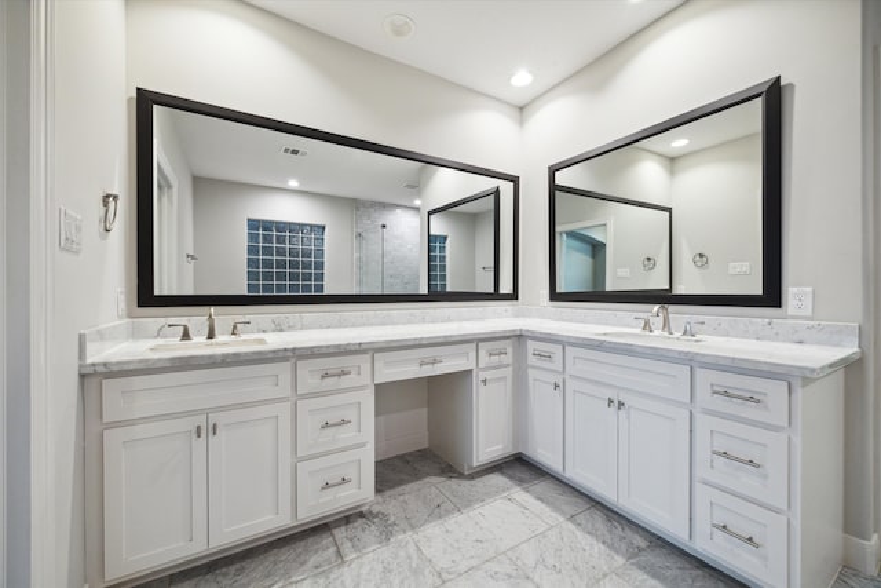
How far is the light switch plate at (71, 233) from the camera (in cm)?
113.0
